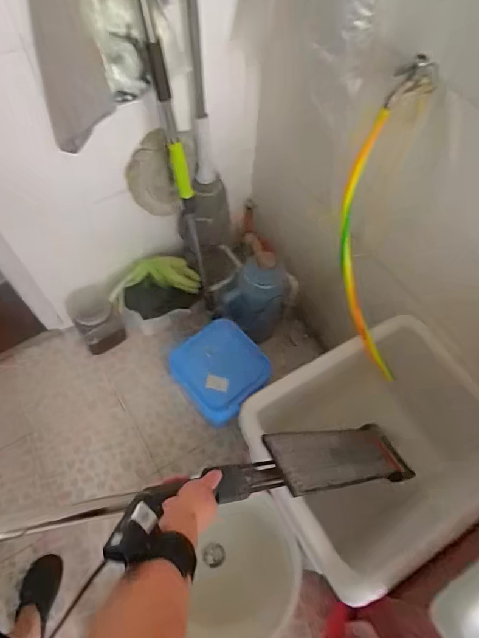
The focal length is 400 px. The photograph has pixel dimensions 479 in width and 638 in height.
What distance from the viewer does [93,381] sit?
1.335 meters

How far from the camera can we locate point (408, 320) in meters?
0.961

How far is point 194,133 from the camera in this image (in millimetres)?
1033

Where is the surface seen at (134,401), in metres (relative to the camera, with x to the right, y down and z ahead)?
(-0.352, 0.276, 1.314)

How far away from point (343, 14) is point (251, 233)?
0.821 meters

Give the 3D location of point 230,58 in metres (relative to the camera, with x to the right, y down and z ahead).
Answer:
(-0.022, -0.574, 0.886)

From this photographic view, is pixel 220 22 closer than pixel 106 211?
Yes

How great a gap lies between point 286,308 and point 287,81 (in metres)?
0.691

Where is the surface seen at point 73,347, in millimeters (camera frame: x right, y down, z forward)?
(-587, 99, 1372)

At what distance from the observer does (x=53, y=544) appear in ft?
3.624

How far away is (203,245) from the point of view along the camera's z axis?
1306mm

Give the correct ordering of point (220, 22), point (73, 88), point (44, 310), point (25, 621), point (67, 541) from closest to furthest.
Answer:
point (73, 88)
point (220, 22)
point (25, 621)
point (67, 541)
point (44, 310)

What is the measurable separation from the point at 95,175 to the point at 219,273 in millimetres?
668

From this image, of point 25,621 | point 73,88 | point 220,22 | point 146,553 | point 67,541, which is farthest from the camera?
point 67,541

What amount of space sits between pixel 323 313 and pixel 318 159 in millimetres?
490

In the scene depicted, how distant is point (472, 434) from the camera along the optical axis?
1.015 meters

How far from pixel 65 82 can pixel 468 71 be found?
89.0 centimetres

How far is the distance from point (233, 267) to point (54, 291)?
0.659 meters

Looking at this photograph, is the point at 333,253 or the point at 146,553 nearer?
the point at 146,553

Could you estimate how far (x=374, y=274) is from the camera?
980 millimetres

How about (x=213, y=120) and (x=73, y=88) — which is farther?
(x=213, y=120)

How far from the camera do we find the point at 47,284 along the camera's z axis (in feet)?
4.083

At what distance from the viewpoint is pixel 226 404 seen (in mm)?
1113
